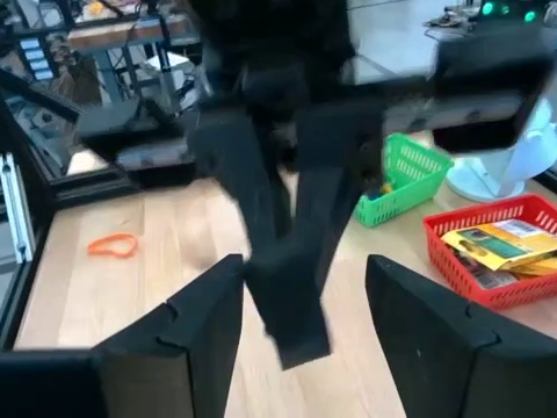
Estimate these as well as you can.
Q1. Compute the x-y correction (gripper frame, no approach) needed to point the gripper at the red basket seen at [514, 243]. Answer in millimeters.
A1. 237 mm to the right; 114 mm down.

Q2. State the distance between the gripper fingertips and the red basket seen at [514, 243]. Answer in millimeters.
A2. About 365 mm.

